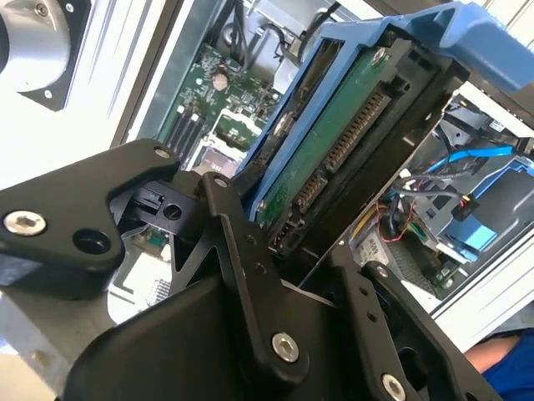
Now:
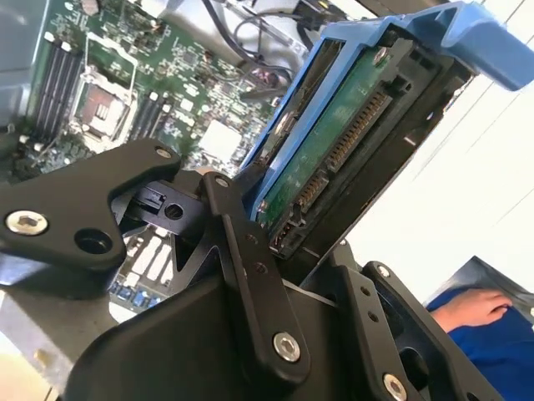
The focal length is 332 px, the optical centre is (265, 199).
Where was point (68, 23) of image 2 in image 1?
[195, 95]
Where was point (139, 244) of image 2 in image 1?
hidden
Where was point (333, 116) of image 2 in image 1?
moved
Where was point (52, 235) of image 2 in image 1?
on the gripper
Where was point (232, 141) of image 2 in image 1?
hidden
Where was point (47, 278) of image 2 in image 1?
on the gripper
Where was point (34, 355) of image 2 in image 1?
on the gripper
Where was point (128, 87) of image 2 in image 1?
[243, 150]
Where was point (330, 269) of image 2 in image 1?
on the gripper
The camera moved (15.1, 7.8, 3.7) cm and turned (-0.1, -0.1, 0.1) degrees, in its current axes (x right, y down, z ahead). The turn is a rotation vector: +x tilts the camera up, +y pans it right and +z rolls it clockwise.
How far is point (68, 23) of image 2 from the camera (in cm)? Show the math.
In image 1: (195, 95)
Lens distortion: small
Corrected for the turn = (195, 95) rotated by (0.1, 0.1, -0.1) degrees = (195, 95)
Disparity in x = 195 - 68 = 127 px
Pixels from centre = 195 - 265 = -70 px
Depth = (focal length × move right - pixels from centre × move ahead) / disparity = (332 × 15.1 - (-70) × 3.7) / 127 = (5013.2 - (-259)) / 127 = 5272.2 / 127 = 41.5 cm
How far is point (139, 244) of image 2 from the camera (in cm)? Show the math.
In image 1: hidden, so can't triangulate
Estimated depth ≈ 50.2 cm
